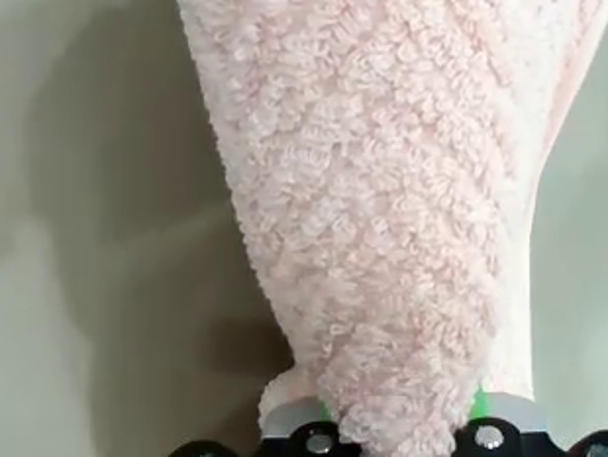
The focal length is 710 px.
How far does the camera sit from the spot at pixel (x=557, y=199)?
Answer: around 15.5 inches
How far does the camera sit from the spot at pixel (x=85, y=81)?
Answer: around 7.1 inches
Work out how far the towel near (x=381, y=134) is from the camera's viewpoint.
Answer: around 4.0 inches
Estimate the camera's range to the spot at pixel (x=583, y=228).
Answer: around 16.9 inches
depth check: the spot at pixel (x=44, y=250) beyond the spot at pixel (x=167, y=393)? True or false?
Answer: false
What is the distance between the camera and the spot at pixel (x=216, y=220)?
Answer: around 8.8 inches
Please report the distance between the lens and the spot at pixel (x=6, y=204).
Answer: around 6.8 inches
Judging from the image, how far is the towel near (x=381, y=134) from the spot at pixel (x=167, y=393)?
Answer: around 5.8 inches
